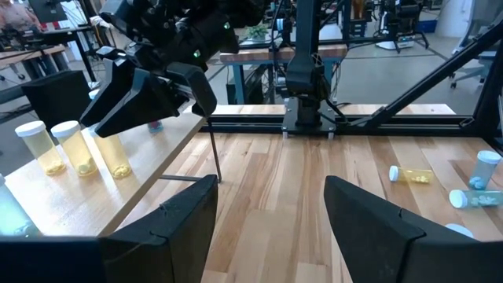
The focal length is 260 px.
In the comparison of the medicine bottle seen at 32,132 and the yellow bottle seen at 401,174, the gripper's nearest is the medicine bottle.
